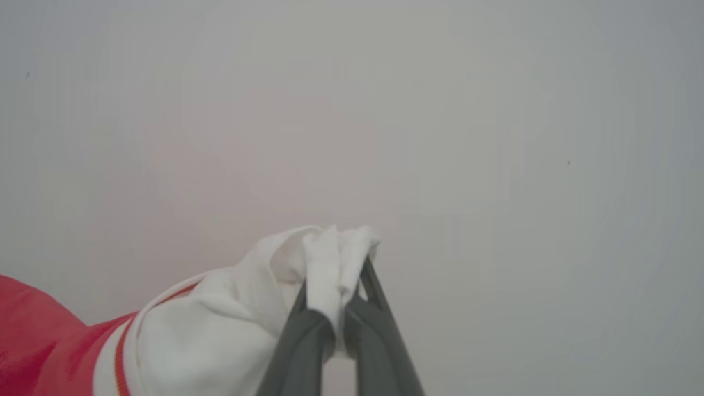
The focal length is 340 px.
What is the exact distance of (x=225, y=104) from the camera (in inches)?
13.05

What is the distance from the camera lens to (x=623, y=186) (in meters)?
0.281

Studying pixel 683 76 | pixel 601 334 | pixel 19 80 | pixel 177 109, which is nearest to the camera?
pixel 683 76

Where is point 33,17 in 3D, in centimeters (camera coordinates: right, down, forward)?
(-35.4, -20.2, 36.4)

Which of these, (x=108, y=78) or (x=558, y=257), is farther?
(x=108, y=78)

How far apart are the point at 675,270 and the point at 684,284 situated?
0.049 feet

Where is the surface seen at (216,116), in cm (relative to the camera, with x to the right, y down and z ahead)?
(-13.2, -8.0, 33.5)

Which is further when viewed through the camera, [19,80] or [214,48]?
[19,80]

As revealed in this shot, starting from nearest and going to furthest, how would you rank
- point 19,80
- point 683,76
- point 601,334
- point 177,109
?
point 683,76 → point 601,334 → point 177,109 → point 19,80

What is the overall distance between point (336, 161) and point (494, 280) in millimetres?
178

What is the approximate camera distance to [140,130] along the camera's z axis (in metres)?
0.359

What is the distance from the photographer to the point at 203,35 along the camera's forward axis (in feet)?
1.070

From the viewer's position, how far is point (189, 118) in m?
0.342

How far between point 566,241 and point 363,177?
0.179m

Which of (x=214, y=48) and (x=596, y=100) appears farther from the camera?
(x=214, y=48)

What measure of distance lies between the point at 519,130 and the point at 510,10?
9.5 cm

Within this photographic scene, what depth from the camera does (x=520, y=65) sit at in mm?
283

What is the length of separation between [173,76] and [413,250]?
28.7 cm

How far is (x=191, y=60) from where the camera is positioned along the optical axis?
13.07 inches

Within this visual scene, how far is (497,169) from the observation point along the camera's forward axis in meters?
0.295

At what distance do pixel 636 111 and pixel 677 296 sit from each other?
0.512 feet

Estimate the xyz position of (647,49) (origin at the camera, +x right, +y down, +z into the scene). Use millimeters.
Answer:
(223, -112, 272)

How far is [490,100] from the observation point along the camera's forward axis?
290 mm
